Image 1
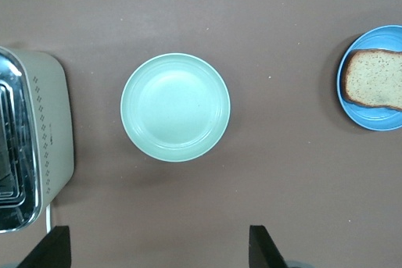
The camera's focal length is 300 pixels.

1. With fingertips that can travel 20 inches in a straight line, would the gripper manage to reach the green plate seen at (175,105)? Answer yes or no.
yes
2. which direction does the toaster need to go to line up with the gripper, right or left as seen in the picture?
right
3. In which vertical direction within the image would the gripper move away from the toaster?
down
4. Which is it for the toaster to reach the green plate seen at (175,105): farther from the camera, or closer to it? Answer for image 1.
farther
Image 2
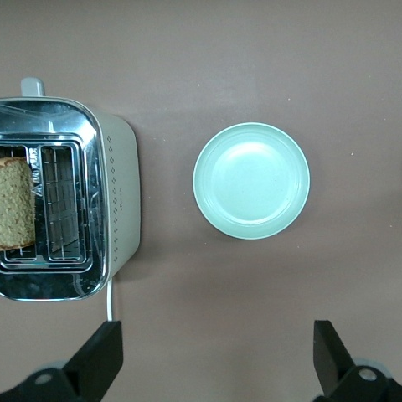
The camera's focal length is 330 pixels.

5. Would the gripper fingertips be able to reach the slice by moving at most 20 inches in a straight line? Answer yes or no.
yes
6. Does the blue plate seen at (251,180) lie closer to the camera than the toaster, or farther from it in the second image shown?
farther
